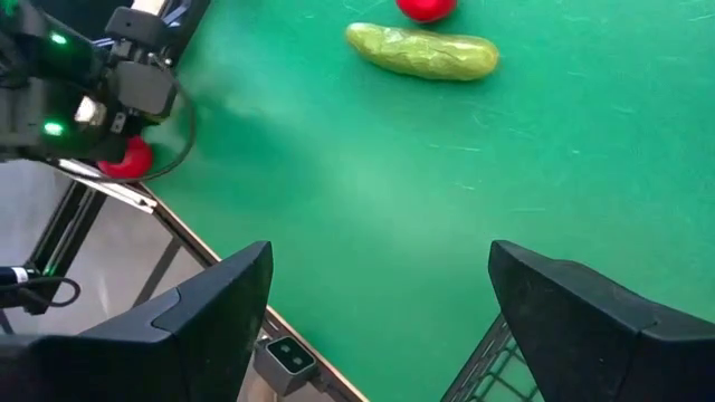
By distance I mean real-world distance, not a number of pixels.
Going straight from pixel 656,346 to pixel 420,96 covers 35.7cm.
Going straight from pixel 650,29 to pixel 482,218 covers 21.7cm.
Going straight from pixel 501,85 to pixel 334,116 covers 18.2cm.
The distance from the camera to pixel 656,346 is 5.7cm.
The range from the camera to pixel 482,218 is 35.0cm.
The distance from the camera to pixel 334,116 exceeds that to pixel 501,85 by 7.0cm.
